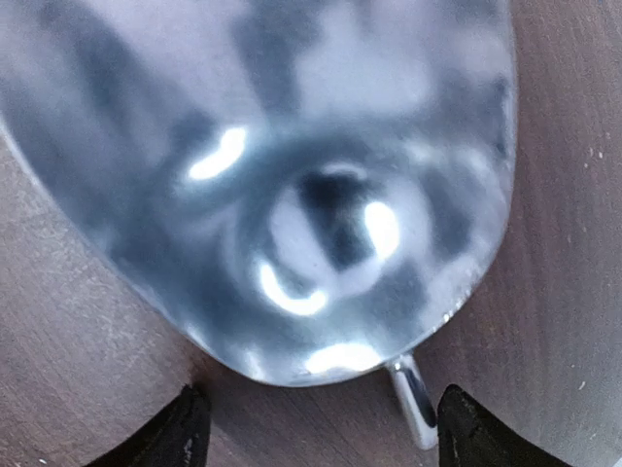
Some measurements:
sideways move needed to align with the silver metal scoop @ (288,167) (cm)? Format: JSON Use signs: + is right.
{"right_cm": -0.8}
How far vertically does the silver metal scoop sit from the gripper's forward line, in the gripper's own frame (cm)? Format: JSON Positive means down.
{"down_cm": -7.0}
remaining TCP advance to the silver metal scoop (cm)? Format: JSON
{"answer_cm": 1.4}
